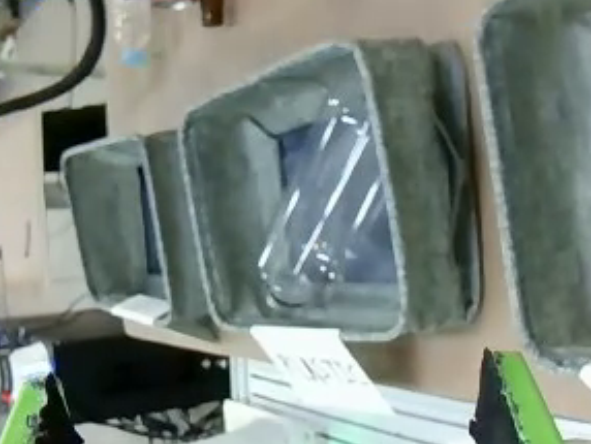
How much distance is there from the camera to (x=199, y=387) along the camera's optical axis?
203.4cm

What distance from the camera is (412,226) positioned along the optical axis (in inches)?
20.50

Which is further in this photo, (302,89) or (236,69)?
(236,69)

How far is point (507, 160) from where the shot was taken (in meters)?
0.434

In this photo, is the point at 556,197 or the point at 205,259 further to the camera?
the point at 205,259

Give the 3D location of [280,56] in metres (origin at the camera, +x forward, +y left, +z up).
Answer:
(0.771, 0.015, 0.171)

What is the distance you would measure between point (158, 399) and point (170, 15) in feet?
4.097

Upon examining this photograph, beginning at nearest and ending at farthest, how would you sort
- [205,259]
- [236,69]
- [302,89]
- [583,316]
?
1. [583,316]
2. [302,89]
3. [205,259]
4. [236,69]

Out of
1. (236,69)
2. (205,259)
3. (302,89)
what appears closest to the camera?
(302,89)

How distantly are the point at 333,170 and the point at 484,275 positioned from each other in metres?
0.198

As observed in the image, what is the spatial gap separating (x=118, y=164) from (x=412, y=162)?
598 millimetres

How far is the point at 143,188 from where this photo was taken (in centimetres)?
106.3

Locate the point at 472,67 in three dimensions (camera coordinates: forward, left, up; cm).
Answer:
(56.3, -13.7, 11.8)

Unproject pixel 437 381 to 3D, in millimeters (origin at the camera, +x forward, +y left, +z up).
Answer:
(613, -118, -132)

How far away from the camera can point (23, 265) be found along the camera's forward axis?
211.4 centimetres

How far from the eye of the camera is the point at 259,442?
100.7cm

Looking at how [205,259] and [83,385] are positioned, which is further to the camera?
[83,385]

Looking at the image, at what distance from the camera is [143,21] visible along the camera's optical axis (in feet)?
3.327

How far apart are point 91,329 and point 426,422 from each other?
138.6cm

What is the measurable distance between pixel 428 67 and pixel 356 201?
0.543 ft

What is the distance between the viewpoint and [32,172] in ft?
6.766

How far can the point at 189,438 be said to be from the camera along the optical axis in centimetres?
216.9

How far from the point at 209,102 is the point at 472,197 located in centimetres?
26.7
